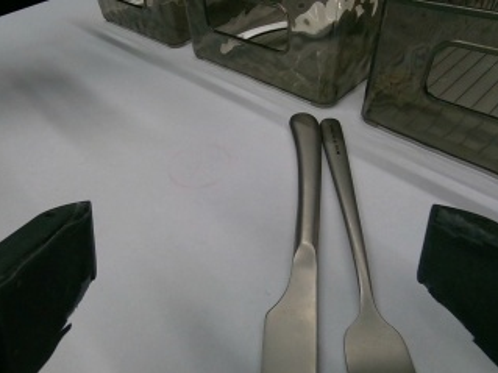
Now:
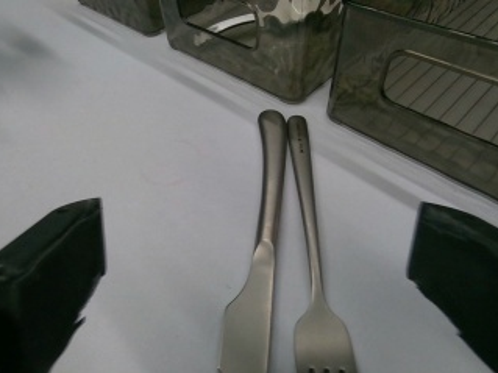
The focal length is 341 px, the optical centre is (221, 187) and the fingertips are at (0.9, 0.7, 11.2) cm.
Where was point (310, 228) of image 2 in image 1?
[353, 231]
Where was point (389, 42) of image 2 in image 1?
[435, 34]
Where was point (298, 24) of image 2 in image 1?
[333, 24]
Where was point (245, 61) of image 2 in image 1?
[275, 66]
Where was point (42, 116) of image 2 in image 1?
[67, 123]
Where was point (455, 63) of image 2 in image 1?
out of view
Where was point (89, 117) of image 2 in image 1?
[115, 124]
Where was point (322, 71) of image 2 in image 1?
[354, 74]
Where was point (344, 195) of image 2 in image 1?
[387, 197]
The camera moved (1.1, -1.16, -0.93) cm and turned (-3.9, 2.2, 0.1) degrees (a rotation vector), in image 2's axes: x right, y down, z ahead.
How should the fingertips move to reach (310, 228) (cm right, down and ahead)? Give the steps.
Match in image 1: (353, 231)
Lens distortion: small
Without the rotation = (353, 231) rotated by (3.9, -2.2, -0.1) degrees = (337, 207)
Parallax in x = 337 - 310 = 27 px
Pixels from centre = 337 - 221 = 116 px
Depth = (focal length · move right - pixels from centre · move ahead) / parallax = (341 · 1.1 - 116 · (-0.93)) / 27 = (375.1 - (-107.88)) / 27 = 482.98 / 27 = 17.9 cm
Right of the camera = (x - centre x) · depth / focal length = (310 - 221) · 17.9 / 341 = 4.7 cm
Down from the camera = (y - centre y) · depth / focal length = (228 - 187) · 17.9 / 341 = 2.2 cm
From the fingertips = (right, down, depth) - fingertips = (4.7, 2.2, 17.9) - (0.9, 0.7, 11.2) = (3.8, 1.5, 6.7) cm
Would the fingertips close on that exact spot? no
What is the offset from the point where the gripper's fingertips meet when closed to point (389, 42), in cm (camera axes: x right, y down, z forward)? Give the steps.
Match in image 1: (435, 34)
Lens distortion: small
Without the rotation = (435, 34) rotated by (3.9, -2.2, -0.1) degrees = (424, 9)
Parallax in x = 424 - 389 = 35 px
Pixels from centre = 424 - 221 = 203 px
Depth = (focal length · move right - pixels from centre · move ahead) / parallax = (341 · 1.1 - 203 · (-0.93)) / 35 = (375.1 - (-188.79)) / 35 = 563.89 / 35 = 16.1 cm
Right of the camera = (x - centre x) · depth / focal length = (389 - 221) · 16.1 / 341 = 7.9 cm
Down from the camera = (y - centre y) · depth / focal length = (42 - 187) · 16.1 / 341 = -6.8 cm
From the fingertips = (right, down, depth) - fingertips = (7.9, -6.8, 16.1) - (0.9, 0.7, 11.2) = (7.0, -7.5, 4.9) cm
Would the fingertips close on that exact spot? no
